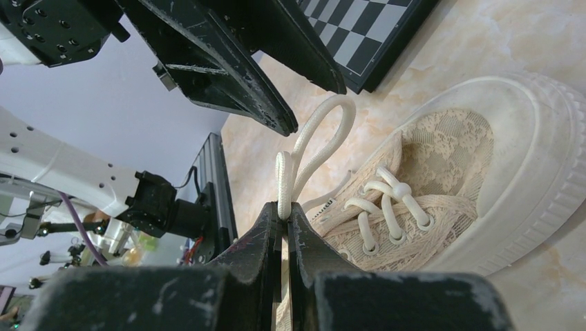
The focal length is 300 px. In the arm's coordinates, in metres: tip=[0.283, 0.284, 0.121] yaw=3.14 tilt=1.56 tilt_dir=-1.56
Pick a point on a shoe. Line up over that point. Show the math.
Shoe: at (466, 189)
Spot straight below the gripper: (348, 234)
Gap right in the image ≈ 0.063 m
Gap up in the image ≈ 0.002 m
Image right, in the arm's axes = (cos(yaw), sin(yaw)) = (cos(3.14), sin(3.14)) = (-1.000, 0.002)
Image up, in the arm's axes = (-sin(yaw), cos(yaw)) = (-0.002, -1.000)
Move = gap right × image right + gap up × image up = 0.063 × (-1.000, 0.002) + 0.002 × (-0.002, -1.000) = (-0.063, -0.002) m
New position = tip + move = (0.283, 0.284) + (-0.063, -0.002) = (0.220, 0.282) m
Length of the move = √((-0.063)² + (-0.002)²) = 0.063 m
Lined up before the move (within 0.02 m)? 0.063 ≥ 0.02, so no
